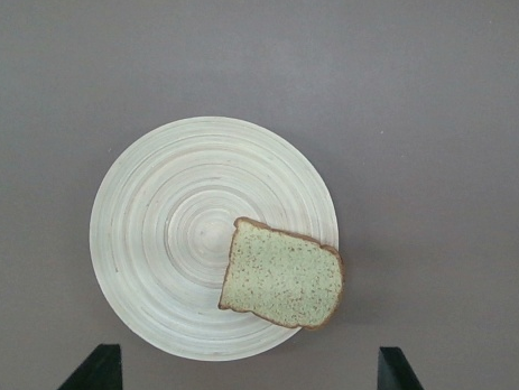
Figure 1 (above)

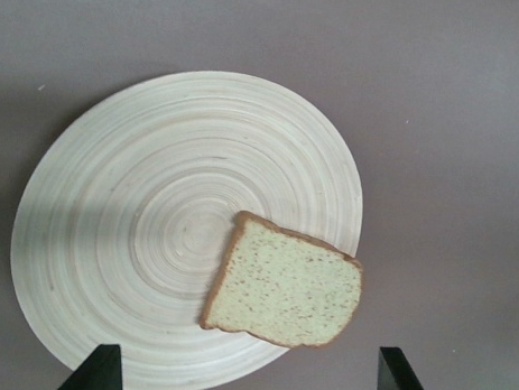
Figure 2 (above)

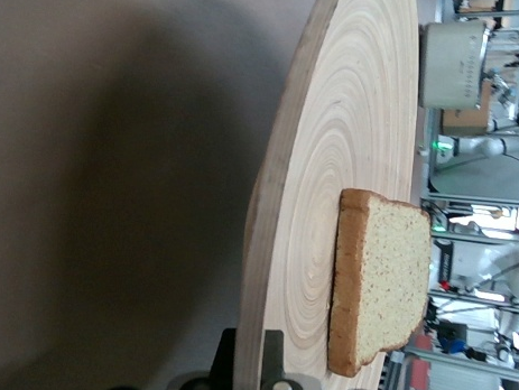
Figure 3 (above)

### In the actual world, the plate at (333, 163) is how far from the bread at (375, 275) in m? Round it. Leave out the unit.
0.08

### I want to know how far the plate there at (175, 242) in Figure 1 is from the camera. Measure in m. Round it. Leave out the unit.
0.56

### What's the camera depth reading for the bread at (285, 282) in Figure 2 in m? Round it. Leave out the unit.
0.41

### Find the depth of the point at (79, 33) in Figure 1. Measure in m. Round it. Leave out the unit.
0.54

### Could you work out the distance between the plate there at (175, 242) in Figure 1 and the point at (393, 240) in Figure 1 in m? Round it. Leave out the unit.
0.28

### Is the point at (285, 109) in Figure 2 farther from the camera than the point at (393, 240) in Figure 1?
No

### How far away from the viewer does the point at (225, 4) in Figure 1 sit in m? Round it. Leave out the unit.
0.53

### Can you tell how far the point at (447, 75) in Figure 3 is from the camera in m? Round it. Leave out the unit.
1.23

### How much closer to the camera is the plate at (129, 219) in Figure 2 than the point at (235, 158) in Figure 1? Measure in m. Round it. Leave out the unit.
0.16

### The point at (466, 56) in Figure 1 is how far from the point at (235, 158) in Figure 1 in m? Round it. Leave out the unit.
0.31

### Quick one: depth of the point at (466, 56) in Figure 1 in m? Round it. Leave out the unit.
0.52

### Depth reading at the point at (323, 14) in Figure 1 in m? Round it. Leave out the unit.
0.52

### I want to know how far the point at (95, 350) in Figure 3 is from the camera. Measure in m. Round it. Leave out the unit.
0.18

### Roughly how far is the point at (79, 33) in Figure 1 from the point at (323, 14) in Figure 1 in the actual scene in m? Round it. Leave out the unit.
0.30

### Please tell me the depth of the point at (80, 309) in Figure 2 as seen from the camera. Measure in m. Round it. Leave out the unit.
0.36

